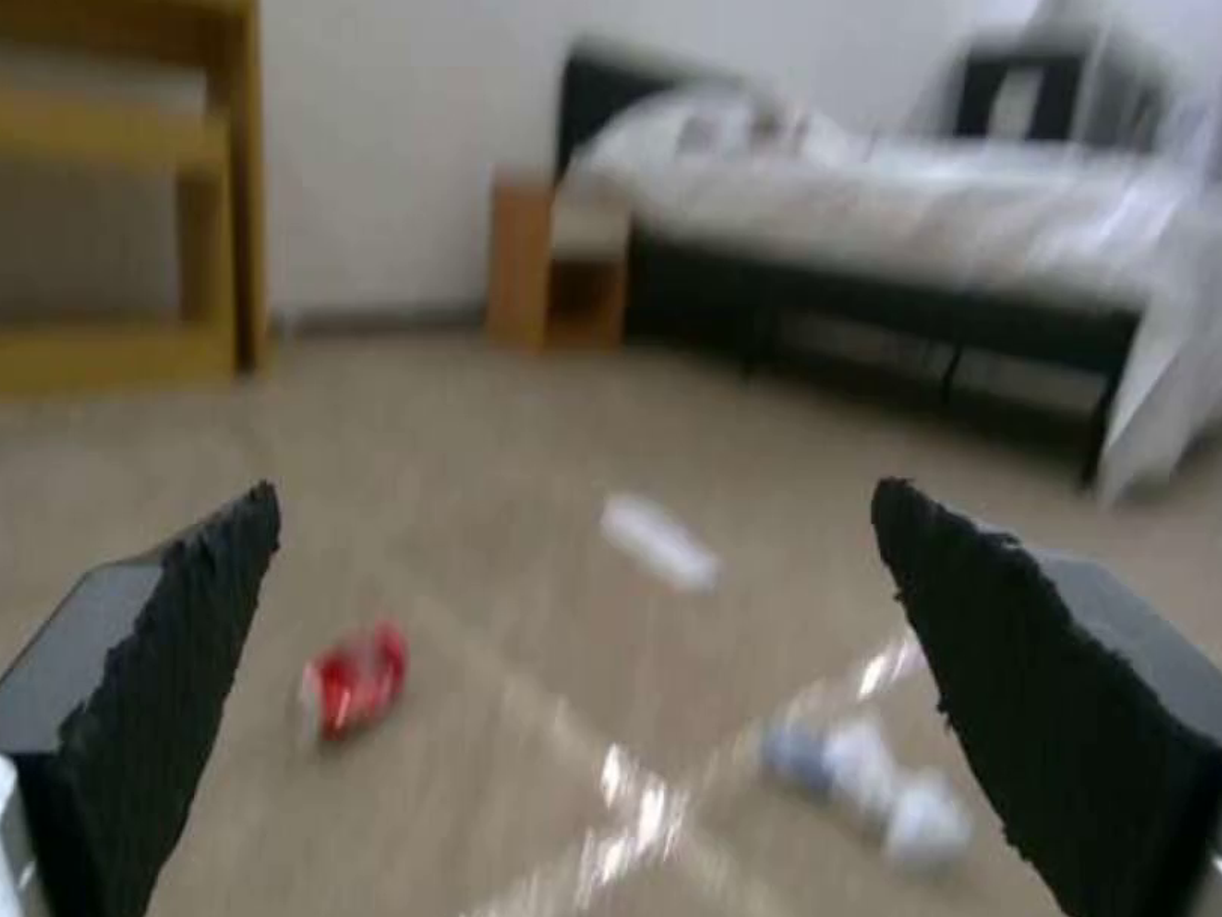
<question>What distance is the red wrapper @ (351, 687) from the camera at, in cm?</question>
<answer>about 74.0 cm</answer>
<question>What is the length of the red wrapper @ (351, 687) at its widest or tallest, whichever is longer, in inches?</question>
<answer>about 4.9 in</answer>
